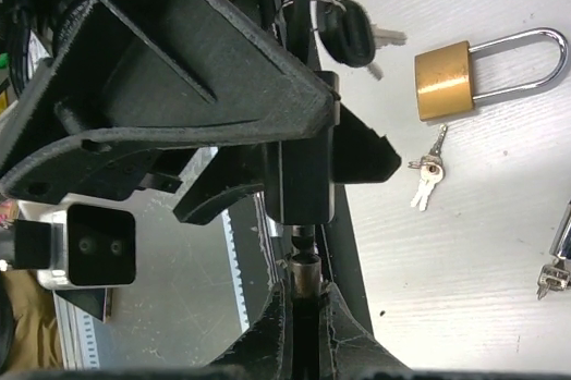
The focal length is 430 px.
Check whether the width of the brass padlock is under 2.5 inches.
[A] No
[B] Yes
B

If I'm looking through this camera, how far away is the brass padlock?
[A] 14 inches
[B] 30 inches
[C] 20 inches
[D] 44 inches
A

